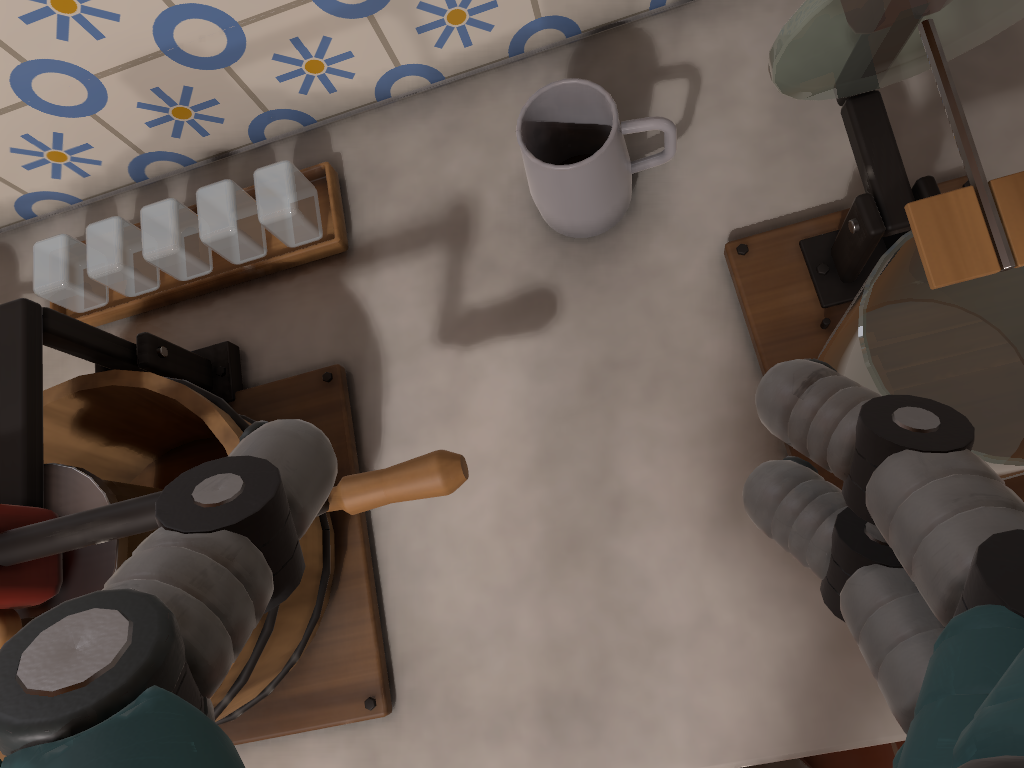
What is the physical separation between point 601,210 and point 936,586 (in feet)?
1.760

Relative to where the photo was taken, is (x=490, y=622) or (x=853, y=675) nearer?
(x=853, y=675)

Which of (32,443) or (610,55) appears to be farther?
(610,55)

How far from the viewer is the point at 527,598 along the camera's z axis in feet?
1.892

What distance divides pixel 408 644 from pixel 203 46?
1.766 feet

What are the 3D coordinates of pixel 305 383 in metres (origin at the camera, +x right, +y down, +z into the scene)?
(-0.187, 0.000, 0.651)

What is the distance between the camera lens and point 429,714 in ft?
1.874

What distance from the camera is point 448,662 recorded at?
1.896ft

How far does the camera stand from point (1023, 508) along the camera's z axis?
0.095m

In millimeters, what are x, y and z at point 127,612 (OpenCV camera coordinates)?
(-52, 31, 97)

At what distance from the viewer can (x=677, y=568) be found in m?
0.557

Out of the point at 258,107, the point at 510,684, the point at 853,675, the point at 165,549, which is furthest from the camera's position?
the point at 258,107

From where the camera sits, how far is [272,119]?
0.722 metres

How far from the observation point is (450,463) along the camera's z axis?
444 mm

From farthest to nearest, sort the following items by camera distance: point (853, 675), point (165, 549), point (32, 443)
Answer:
point (853, 675) > point (32, 443) > point (165, 549)

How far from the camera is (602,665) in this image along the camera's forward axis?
1.811ft

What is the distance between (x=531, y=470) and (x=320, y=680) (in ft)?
0.789

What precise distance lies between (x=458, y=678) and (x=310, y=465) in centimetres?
49.0

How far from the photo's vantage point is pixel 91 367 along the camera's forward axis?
728 millimetres

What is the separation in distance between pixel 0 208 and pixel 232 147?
263 millimetres

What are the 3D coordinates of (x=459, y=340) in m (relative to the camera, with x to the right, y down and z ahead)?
(-0.047, -0.039, 0.646)

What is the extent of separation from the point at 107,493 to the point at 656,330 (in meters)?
0.426

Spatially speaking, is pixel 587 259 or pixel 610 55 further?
pixel 610 55
